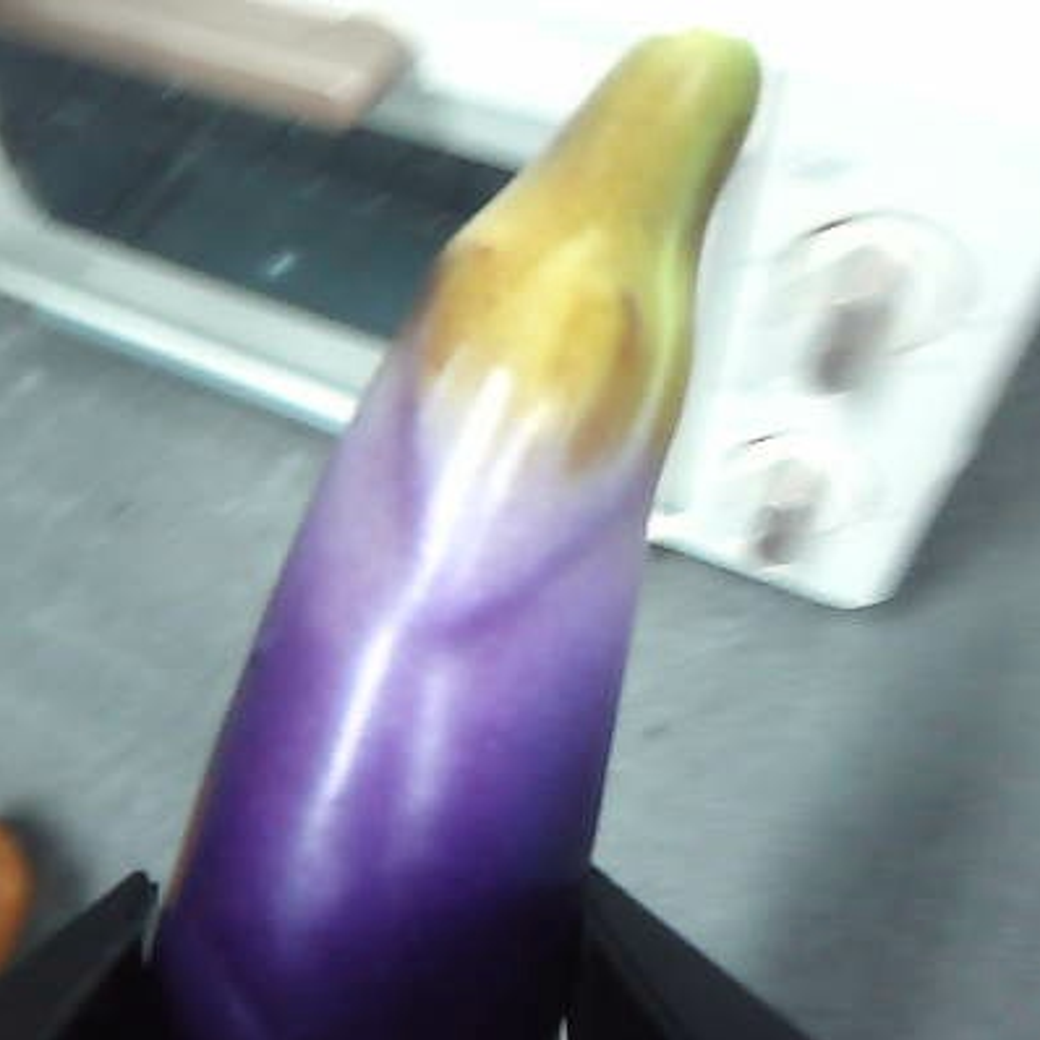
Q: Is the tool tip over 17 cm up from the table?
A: yes
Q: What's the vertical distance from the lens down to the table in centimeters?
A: 36.1 cm
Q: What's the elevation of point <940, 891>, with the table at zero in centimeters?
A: 0.0 cm
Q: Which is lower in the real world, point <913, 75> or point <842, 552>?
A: point <842, 552>
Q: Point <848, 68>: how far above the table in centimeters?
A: 20.5 cm
